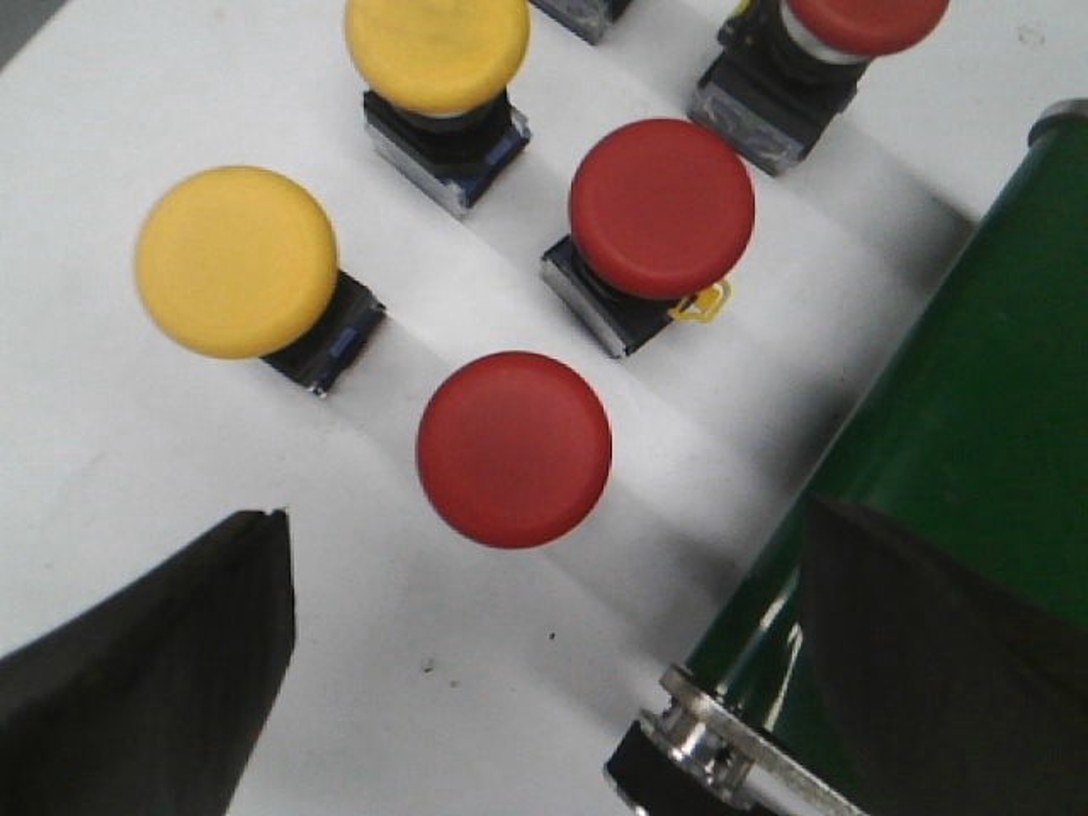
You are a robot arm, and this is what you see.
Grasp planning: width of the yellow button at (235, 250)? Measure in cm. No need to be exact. 4cm
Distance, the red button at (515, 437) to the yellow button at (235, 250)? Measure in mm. 65mm
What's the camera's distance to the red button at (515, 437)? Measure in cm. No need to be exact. 16cm
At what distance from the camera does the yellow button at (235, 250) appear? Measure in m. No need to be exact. 0.16m
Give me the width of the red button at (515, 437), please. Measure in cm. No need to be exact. 4cm
